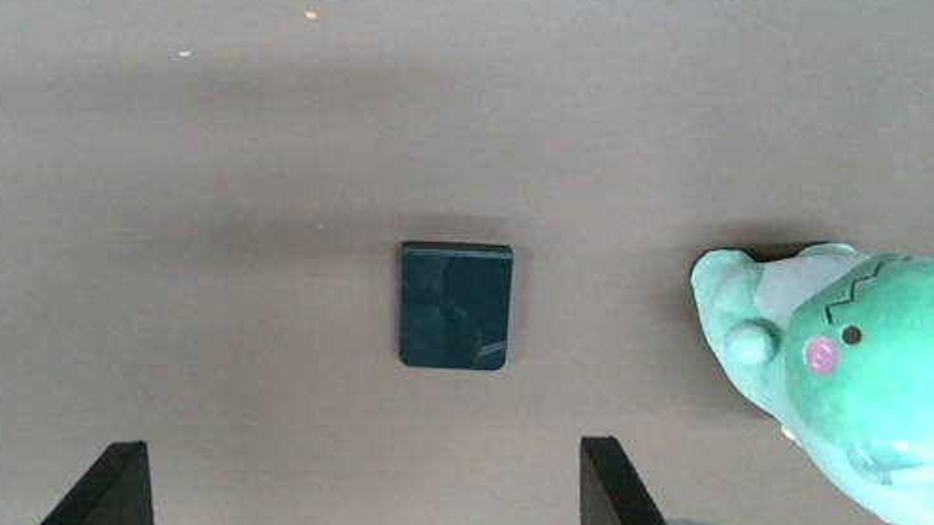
The plush toy lies to the gripper's right.
The forward offset of the plush toy from the gripper's fingertips along the gripper's axis is 139 mm.
